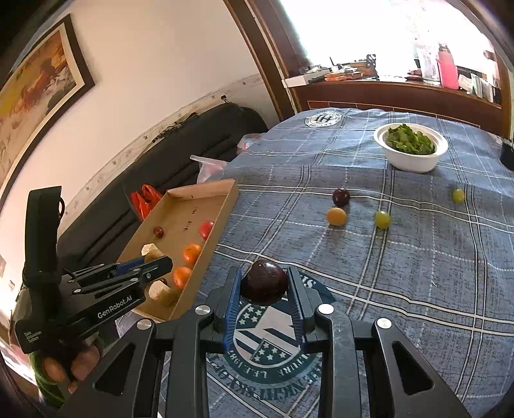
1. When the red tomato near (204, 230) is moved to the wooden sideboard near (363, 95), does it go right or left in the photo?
right
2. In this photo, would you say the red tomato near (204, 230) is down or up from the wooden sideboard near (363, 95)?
down
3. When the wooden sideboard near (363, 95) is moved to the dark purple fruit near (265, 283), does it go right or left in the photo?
left
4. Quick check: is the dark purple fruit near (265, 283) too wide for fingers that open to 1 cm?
yep
